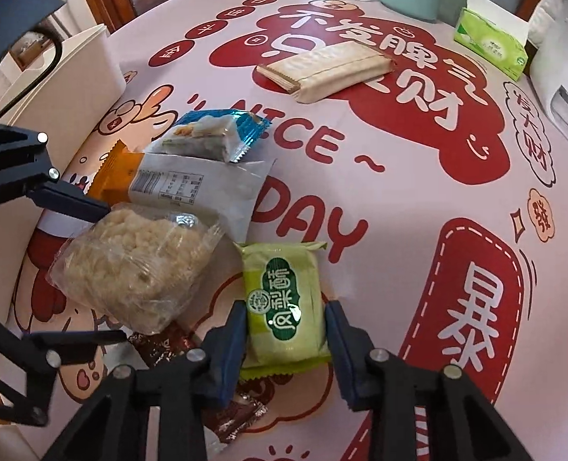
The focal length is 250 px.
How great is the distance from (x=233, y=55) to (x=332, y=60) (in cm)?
10.3

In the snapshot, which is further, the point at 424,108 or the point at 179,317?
the point at 424,108

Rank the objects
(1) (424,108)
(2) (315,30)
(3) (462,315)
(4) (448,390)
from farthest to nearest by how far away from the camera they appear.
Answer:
(2) (315,30), (1) (424,108), (3) (462,315), (4) (448,390)

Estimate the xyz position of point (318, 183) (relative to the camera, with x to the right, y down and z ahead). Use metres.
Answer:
(0.021, -0.029, 0.151)

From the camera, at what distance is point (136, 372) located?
64 mm

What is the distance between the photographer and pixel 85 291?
0.099 meters

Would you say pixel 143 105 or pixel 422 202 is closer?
pixel 422 202

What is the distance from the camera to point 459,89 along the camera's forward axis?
194 mm

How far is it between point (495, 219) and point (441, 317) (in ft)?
0.302

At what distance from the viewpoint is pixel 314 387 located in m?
0.111

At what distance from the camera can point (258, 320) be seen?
0.104m

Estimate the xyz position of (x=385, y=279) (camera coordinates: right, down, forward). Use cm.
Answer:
(5.6, 2.7, 12.9)

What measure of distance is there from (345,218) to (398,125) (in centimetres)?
9.6

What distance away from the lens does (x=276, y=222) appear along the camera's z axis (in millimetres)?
143

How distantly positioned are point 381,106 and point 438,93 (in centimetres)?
8.1

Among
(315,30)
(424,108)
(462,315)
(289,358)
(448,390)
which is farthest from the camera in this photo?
(315,30)

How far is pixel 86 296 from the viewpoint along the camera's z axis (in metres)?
0.099

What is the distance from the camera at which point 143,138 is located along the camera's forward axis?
0.174 metres

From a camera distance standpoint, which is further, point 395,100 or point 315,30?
point 315,30

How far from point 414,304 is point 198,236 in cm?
12.3

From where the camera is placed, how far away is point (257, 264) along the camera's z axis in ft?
0.373

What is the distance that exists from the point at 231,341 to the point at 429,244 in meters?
0.123

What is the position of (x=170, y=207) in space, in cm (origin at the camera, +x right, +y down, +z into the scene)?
(-6.3, -1.3, 13.1)
